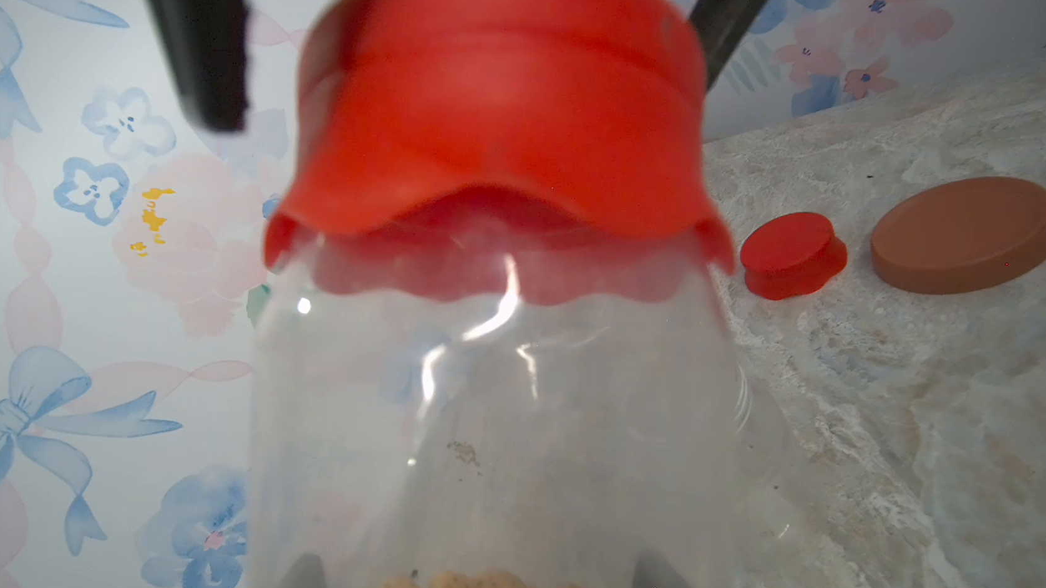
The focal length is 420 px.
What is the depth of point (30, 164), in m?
0.401
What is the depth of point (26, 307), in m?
0.409
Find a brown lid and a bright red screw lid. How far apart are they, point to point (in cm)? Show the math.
Brown lid: pixel (975, 231), depth: about 26.4 cm
Bright red screw lid: pixel (792, 255), depth: about 33.4 cm
Gap in the image plane: about 6.4 cm
Depth gap = 33.4 - 26.4 = 7.0 cm
Distance = sqrt(gap in the image plane^2 + depth gap^2) = sqrt(6.4^2 + 7.0^2) = 9.5 cm
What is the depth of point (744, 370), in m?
0.329
